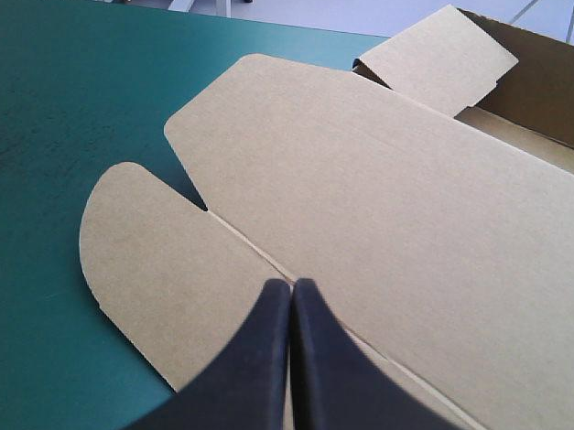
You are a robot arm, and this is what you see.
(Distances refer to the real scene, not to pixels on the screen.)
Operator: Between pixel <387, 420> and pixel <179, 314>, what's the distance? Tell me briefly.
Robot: Roughly 27.2 cm in a straight line.
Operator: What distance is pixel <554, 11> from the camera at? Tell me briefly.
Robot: Estimated at 271.0 cm.
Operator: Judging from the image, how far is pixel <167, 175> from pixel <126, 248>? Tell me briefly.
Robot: Roughly 10.2 cm in a straight line.
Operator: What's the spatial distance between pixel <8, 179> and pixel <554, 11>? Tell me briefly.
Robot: roughly 320.0 cm
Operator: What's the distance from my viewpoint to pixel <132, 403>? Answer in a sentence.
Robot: Pixel <132, 403> sits about 28.1 cm away.
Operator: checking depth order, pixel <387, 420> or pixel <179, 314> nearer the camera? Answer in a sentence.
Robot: Pretty sure it's pixel <387, 420>.
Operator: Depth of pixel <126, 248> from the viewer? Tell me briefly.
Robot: 35.0 cm from the camera.
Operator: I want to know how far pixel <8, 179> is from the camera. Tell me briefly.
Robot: 40.6 cm or so.
